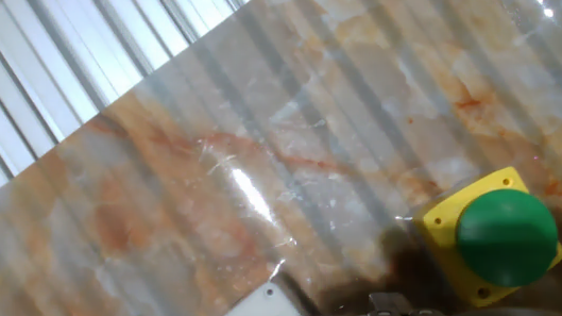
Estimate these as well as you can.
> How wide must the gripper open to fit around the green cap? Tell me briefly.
Just about 6.0 centimeters.
